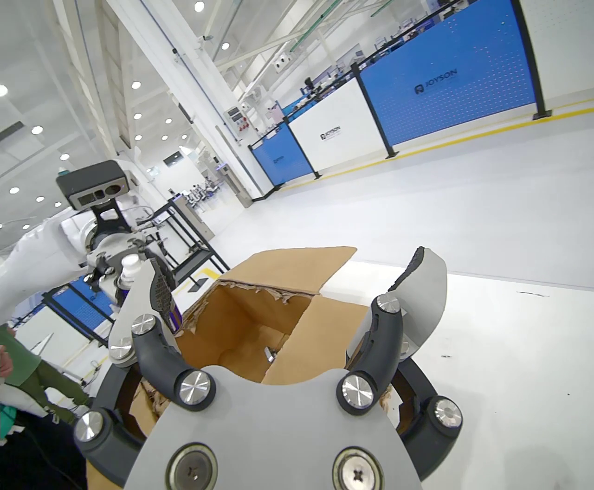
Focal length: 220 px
From the camera's viewpoint, the closer of the spot at pixel (361,86) and the spot at pixel (307,167) is the spot at pixel (361,86).
The actual distance between the spot at pixel (338,104) and the spot at pixel (53,86) is close to 4.23 m.
In the comparison between the spot at pixel (343,278) and the spot at pixel (493,119), the closer to the camera is the spot at pixel (343,278).
From the viewpoint of this photo, the spot at pixel (53,86) is 3.05 m away.
Judging by eye, the spot at pixel (338,104) is 2.84 m from the camera.
Going straight from the spot at pixel (361,86) to the spot at pixel (331,307) covers 3.01 m.
From where the picture was taken, the spot at pixel (331,307) is about 0.25 m away.
